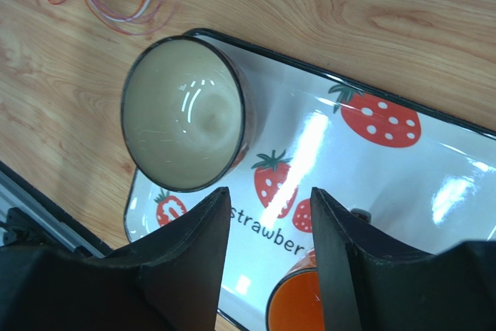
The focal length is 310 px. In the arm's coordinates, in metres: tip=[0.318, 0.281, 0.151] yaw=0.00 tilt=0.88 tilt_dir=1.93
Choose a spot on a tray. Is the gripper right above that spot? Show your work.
Tray: at (451, 184)
Where the gripper would land: (332, 166)
Gap right in the image: about 0.093 m
Gap up in the image: about -0.010 m
Image right, in the arm's axes = (cos(yaw), sin(yaw)) = (cos(0.00), sin(0.00)) = (1.000, 0.000)
Image up, in the arm's axes = (-sin(yaw), cos(yaw)) = (0.000, 1.000)
Move = gap right * image right + gap up * image up = 0.093 * (1.000, 0.000) + (-0.010) * (0.000, 1.000) = (0.093, -0.010) m
Goal = tip + move = (0.318, 0.281) + (0.093, -0.010) = (0.411, 0.271) m
Length of the move = sqrt(0.093^2 + (-0.010)^2) = 0.094 m
Lined up (within 0.02 m)? 0.094 >= 0.02, so no
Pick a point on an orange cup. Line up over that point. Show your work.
Orange cup: at (294, 309)
Where the gripper would land: (332, 166)
Gap right in the image: about -0.007 m
Gap up in the image: about -0.091 m
Image right, in the arm's axes = (cos(yaw), sin(yaw)) = (cos(0.00), sin(0.00)) = (1.000, 0.000)
Image up, in the arm's axes = (-sin(yaw), cos(yaw)) = (0.000, 1.000)
Move = gap right * image right + gap up * image up = -0.007 * (1.000, 0.000) + (-0.091) * (0.000, 1.000) = (-0.007, -0.091) m
Goal = tip + move = (0.318, 0.281) + (-0.007, -0.091) = (0.311, 0.190) m
Length of the move = sqrt((-0.007)^2 + (-0.091)^2) = 0.091 m
Already lined up (within 0.02 m)? 0.091 >= 0.02, so no
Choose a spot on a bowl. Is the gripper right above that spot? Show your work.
Bowl: at (186, 107)
Where the gripper would land: (332, 166)
Gap right in the image: about -0.143 m
Gap up in the image: about 0.057 m
Image right, in the arm's axes = (cos(yaw), sin(yaw)) = (cos(0.00), sin(0.00)) = (1.000, 0.000)
Image up, in the arm's axes = (-sin(yaw), cos(yaw)) = (0.000, 1.000)
Move = gap right * image right + gap up * image up = -0.143 * (1.000, 0.000) + 0.057 * (0.000, 1.000) = (-0.143, 0.057) m
Goal = tip + move = (0.318, 0.281) + (-0.143, 0.057) = (0.175, 0.338) m
Length of the move = sqrt((-0.143)^2 + 0.057^2) = 0.154 m
Lined up (within 0.02 m)? 0.154 >= 0.02, so no
